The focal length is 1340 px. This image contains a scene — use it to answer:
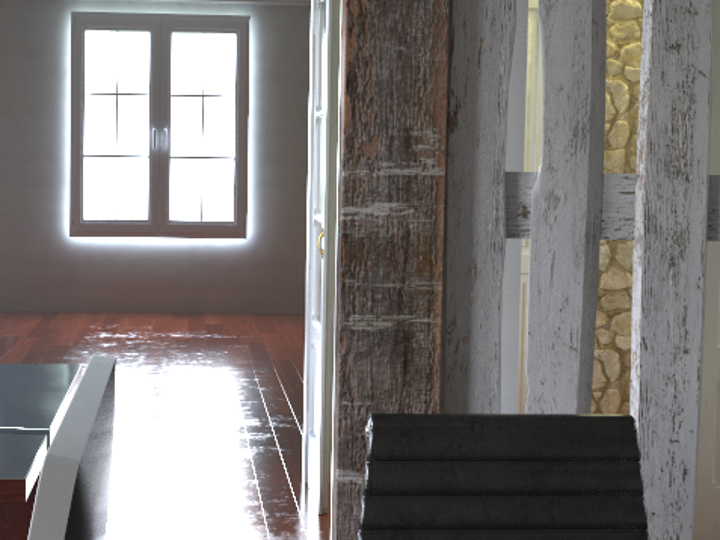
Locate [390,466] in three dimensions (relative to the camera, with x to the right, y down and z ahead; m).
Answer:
(0.04, 0.30, 2.04)

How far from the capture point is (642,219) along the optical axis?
2.41 metres

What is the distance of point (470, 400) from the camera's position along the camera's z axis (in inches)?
94.3

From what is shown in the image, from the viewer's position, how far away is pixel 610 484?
2.08 meters

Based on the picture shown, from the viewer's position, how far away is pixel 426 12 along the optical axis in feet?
7.50

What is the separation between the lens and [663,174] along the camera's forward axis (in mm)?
2410

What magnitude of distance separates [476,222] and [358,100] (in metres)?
0.30

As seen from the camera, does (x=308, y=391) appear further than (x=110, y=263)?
No

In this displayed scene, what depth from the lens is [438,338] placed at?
234cm

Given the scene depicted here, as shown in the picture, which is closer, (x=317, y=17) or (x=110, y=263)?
(x=317, y=17)

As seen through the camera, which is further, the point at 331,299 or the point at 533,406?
the point at 331,299

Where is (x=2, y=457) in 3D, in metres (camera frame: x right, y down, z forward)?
(-0.89, 0.47, 3.27)

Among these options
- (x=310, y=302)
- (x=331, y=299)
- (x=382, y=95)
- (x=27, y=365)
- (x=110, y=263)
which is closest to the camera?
(x=382, y=95)

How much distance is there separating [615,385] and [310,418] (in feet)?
4.63

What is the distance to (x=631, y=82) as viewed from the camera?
600cm

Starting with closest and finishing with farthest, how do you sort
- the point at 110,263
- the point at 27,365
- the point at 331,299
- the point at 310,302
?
1. the point at 27,365
2. the point at 331,299
3. the point at 310,302
4. the point at 110,263

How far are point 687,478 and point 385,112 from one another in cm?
86

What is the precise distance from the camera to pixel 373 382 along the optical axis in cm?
233

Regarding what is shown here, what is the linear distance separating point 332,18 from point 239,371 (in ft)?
13.3

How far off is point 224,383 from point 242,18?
4.54 m

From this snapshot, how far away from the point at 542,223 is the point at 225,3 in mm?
9841

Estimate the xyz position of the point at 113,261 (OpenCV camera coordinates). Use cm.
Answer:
(-221, -7, 1191)

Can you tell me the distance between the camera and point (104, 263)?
11.9m
